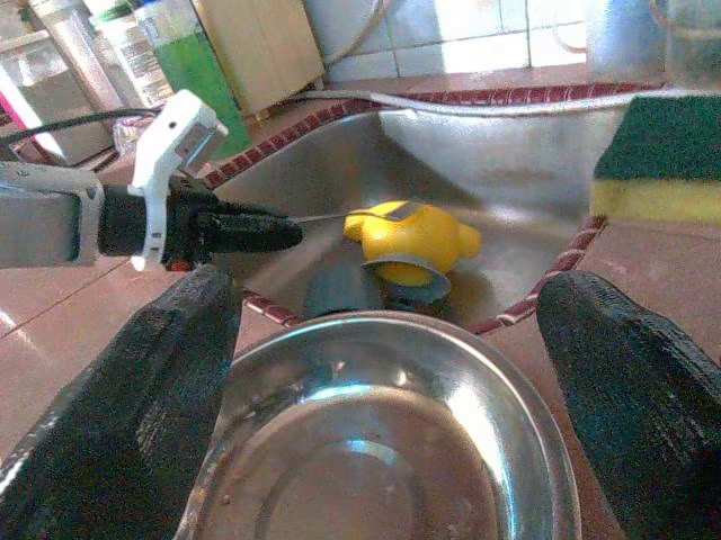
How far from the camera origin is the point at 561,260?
0.747 ft

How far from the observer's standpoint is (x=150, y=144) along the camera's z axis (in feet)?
0.921

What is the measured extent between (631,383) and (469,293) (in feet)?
1.291

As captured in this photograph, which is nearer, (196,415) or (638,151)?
(196,415)

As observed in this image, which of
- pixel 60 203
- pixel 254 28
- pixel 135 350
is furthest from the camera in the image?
pixel 254 28

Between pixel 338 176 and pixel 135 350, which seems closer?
pixel 135 350

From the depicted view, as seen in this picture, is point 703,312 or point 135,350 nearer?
point 135,350

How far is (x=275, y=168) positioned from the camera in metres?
0.552

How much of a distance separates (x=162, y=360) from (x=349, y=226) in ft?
1.370

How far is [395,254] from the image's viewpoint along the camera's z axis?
0.445 meters

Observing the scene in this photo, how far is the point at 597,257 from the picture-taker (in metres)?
0.218

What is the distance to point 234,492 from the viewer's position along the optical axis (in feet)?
0.567

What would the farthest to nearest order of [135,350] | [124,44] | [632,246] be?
[124,44], [632,246], [135,350]

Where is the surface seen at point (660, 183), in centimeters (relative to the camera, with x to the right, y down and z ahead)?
(14.4, -3.7, 21.5)

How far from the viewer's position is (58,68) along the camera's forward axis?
29.82 inches

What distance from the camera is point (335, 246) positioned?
60.3 cm

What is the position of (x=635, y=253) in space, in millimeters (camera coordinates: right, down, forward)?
(130, -4, 211)

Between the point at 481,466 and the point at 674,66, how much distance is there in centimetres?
31.2

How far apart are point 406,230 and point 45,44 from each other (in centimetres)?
70.9

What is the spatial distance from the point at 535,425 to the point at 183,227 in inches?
9.47

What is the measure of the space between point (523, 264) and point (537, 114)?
14.6 centimetres

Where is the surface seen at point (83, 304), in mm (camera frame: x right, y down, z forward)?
(-212, 33, 349)

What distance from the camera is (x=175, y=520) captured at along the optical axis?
7.0 cm
